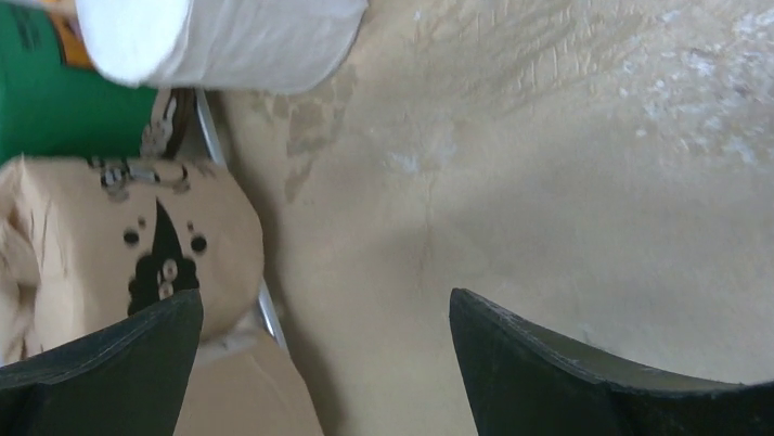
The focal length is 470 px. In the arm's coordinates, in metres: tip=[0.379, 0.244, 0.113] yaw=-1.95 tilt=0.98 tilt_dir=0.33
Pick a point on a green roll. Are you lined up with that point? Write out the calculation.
Green roll: pixel (15, 99)
Spot straight below the gripper: (469, 251)
Error right in the picture ≈ -0.165 m
Error up in the picture ≈ 0.072 m
Picture right, in the arm's axes = (cos(yaw), sin(yaw)) = (cos(-1.95), sin(-1.95)) = (-0.370, -0.929)
Picture up, in the arm's axes = (-sin(yaw), cos(yaw)) = (0.929, -0.370)
Move = error right × picture right + error up × picture up = -0.165 × (-0.370, -0.929) + 0.072 × (0.929, -0.370) = (0.128, 0.127) m
New position = tip + move = (0.379, 0.244) + (0.128, 0.127) = (0.507, 0.371) m
Distance to move = √(0.128² + 0.127²) = 0.180 m
Lined up (within 0.02 m)? 0.180 ≥ 0.02, so no
